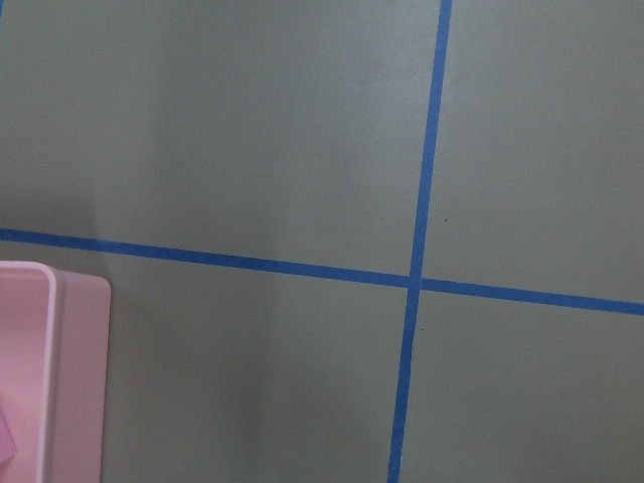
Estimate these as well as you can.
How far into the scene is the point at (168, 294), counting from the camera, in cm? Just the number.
40
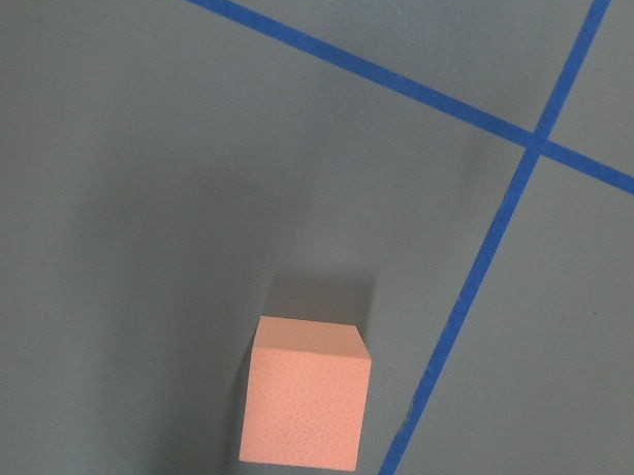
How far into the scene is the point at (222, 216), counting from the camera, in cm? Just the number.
29
